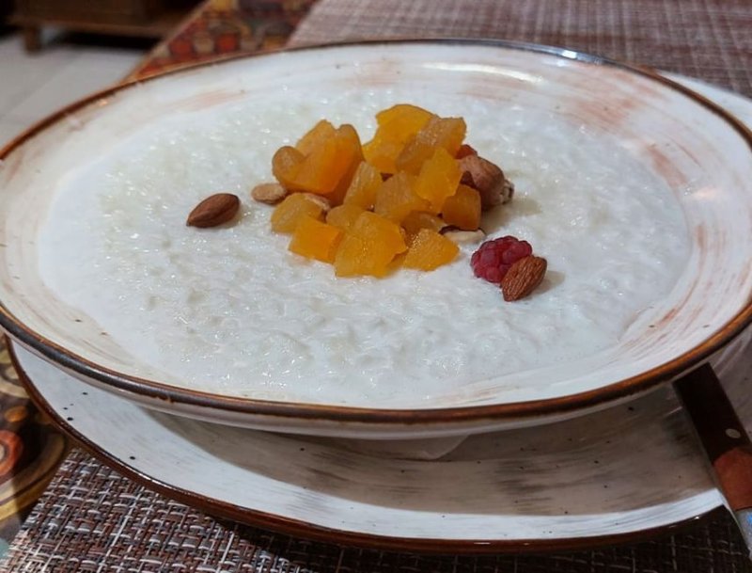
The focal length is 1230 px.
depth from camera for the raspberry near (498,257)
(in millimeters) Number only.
389
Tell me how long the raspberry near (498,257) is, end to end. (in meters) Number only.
0.020
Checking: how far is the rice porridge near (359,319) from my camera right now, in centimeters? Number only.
37.4
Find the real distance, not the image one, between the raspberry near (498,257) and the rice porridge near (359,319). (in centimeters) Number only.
5.0
